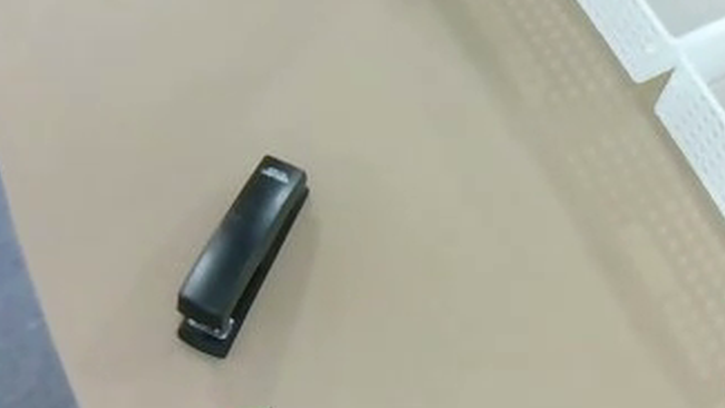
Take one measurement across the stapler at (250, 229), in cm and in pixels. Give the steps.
Physical span ~ 12.0 cm
Endpoints: (190, 346), (284, 164)
Span in the image = sqrt((284 - 190)**2 + (346 - 164)**2) = 205 px
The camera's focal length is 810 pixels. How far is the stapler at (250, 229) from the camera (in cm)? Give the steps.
Distance = focal length * physical span / span in the image = 810 * 12.0 / 205 = 47.4 cm
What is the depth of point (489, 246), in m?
0.52
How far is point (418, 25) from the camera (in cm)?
57.5
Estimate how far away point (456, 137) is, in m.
0.54
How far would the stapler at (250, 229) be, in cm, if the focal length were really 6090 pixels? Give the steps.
Distance = focal length * physical span / span in the image = 6090 * 12.0 / 205 = 356.5 cm
